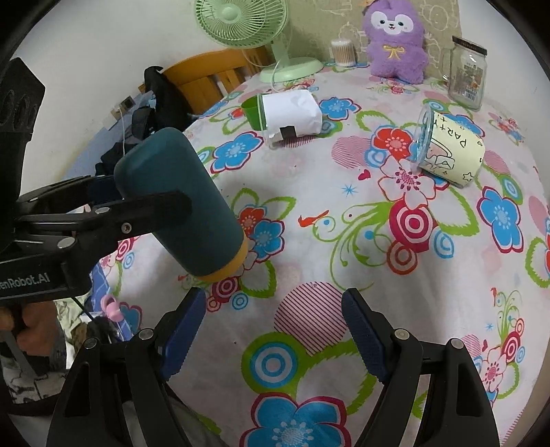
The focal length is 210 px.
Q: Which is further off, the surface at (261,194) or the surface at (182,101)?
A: The surface at (182,101)
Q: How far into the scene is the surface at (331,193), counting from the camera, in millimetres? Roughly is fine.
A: 203 mm
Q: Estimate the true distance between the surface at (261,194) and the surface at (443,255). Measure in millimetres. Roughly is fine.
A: 194 mm
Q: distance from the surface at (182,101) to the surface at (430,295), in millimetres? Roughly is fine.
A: 1124 mm
